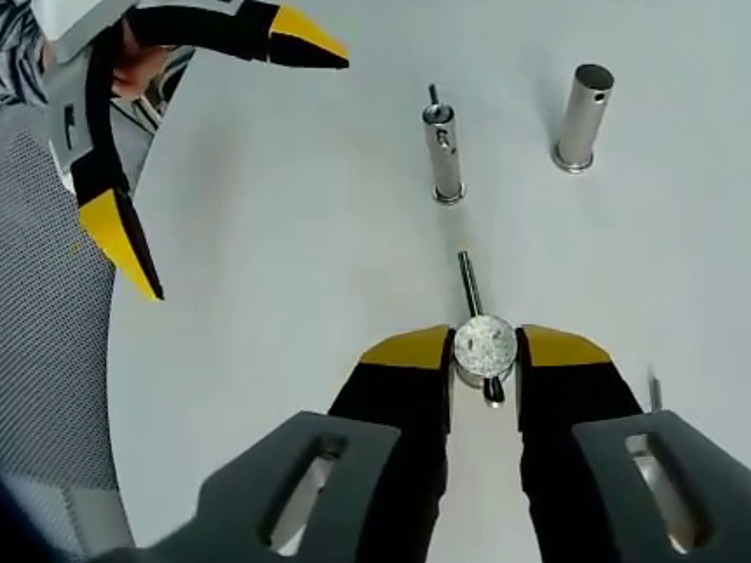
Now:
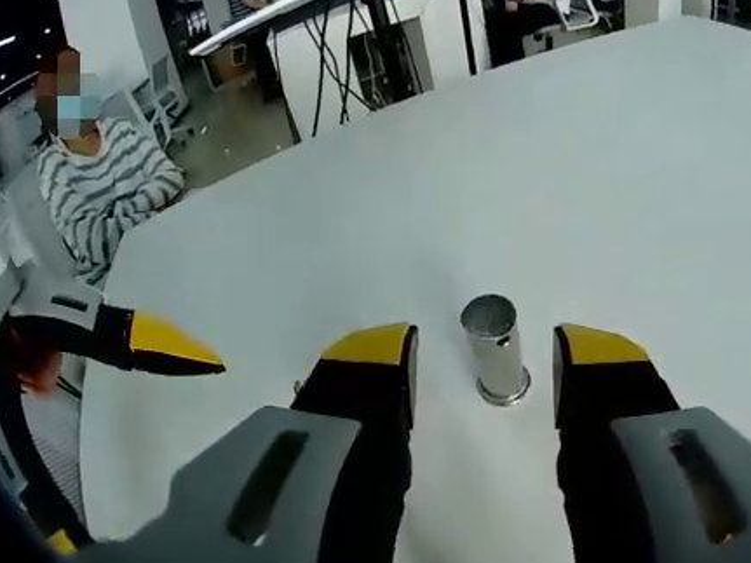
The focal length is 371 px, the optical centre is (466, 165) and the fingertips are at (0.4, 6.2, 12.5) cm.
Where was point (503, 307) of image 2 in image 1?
[605, 73]
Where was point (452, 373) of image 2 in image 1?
[532, 128]
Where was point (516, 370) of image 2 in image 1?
[585, 148]
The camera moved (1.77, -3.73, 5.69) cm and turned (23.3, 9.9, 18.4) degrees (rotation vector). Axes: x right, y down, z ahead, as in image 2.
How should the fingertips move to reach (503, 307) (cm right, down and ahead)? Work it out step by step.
In image 1: (605, 73)
Lens distortion: too large to triangulate
Estimated depth ≈ 12.3 cm
Right of the camera ≈ 1.3 cm
Down from the camera ≈ 5.0 cm
Offset = (right, down, depth) - fingertips = (1.3, 5.0, 12.3) - (0.4, 6.2, 12.5) = (0.9, -1.2, -0.2) cm
Between the fingers? maybe
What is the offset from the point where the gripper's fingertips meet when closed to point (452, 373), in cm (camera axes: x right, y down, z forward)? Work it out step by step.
In image 1: (532, 128)
Lens distortion: too large to triangulate
Estimated depth ≈ 16.4 cm
Right of the camera ≈ -0.7 cm
Down from the camera ≈ 10.4 cm
Offset = (right, down, depth) - fingertips = (-0.7, 10.4, 16.4) - (0.4, 6.2, 12.5) = (-1.1, 4.2, 3.9) cm
Between the fingers? no
